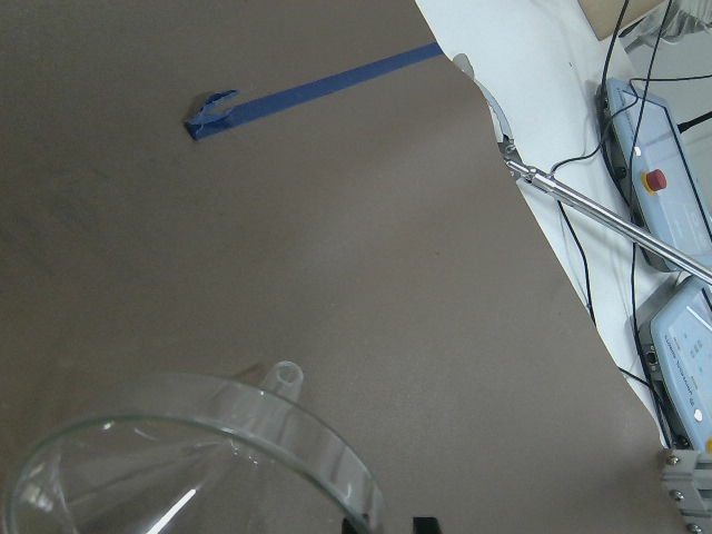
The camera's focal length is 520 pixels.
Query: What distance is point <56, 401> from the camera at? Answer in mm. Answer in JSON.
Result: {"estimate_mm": 187}
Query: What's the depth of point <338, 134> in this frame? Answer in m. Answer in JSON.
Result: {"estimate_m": 0.303}
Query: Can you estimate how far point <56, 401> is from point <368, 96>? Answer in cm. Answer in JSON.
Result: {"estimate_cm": 24.1}
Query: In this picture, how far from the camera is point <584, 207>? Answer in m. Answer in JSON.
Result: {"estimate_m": 0.611}
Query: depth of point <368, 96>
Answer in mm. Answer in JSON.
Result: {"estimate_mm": 327}
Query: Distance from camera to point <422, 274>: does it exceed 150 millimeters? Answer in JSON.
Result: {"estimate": true}
